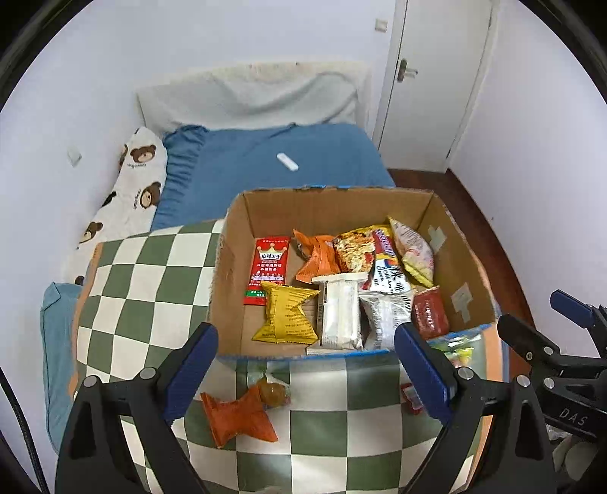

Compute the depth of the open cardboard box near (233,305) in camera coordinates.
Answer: 11.5 inches
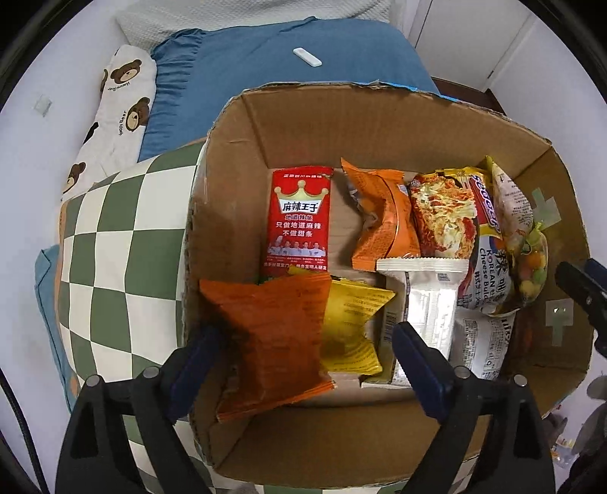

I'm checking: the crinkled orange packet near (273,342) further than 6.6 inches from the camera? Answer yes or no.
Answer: no
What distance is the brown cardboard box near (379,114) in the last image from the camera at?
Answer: 5.9 inches
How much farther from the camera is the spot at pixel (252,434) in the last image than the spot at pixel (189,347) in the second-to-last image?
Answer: 1.8 inches
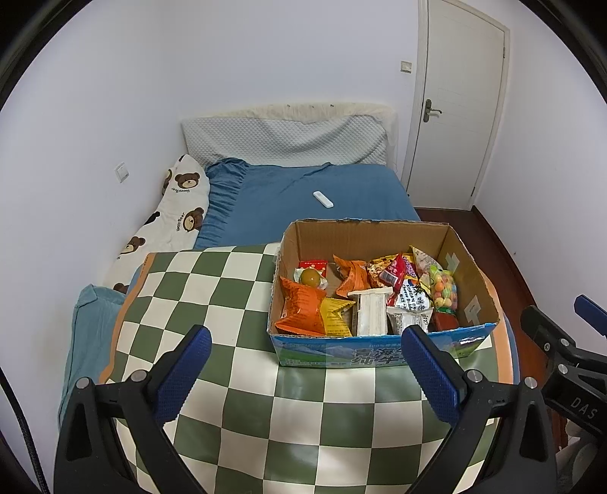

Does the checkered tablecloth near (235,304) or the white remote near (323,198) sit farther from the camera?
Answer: the white remote
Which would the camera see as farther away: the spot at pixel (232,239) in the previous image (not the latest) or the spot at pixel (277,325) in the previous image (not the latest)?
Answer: the spot at pixel (232,239) in the previous image (not the latest)
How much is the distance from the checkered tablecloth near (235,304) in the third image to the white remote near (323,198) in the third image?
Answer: 38.2 inches
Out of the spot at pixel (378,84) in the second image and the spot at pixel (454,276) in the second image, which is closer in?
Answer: the spot at pixel (378,84) in the second image
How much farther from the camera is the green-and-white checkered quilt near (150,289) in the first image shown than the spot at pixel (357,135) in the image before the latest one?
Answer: 6.7 inches
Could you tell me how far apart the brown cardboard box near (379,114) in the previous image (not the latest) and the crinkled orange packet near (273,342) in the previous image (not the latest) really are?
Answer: 6.9 inches
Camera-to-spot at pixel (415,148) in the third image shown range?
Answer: 61.1 inches
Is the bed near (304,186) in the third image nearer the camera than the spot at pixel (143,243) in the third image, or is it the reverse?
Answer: the spot at pixel (143,243) in the third image
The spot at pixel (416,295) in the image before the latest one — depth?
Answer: 6.0 inches
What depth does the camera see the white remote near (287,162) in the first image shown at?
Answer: 44.1 inches
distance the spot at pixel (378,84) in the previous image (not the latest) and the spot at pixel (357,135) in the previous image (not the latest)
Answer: 2.2 inches
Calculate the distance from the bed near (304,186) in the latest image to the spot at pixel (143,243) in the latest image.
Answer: 37.5 inches
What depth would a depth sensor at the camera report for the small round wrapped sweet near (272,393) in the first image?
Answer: 10.4 inches
